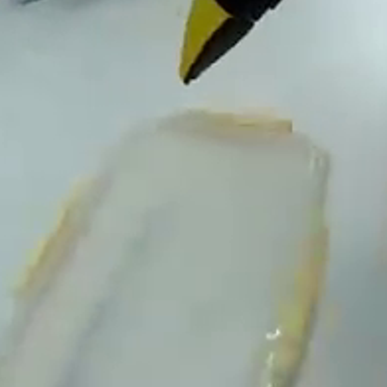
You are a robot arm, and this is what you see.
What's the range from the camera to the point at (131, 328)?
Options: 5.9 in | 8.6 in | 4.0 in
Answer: 8.6 in
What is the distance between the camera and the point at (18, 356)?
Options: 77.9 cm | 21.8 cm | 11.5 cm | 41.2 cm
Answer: 21.8 cm
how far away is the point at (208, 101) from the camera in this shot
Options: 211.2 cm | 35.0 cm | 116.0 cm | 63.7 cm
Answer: 35.0 cm
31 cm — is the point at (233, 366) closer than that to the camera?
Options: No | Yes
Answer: Yes
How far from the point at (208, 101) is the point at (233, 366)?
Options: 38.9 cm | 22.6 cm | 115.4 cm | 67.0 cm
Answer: 22.6 cm
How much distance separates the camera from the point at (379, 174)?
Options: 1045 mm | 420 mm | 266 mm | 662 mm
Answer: 266 mm
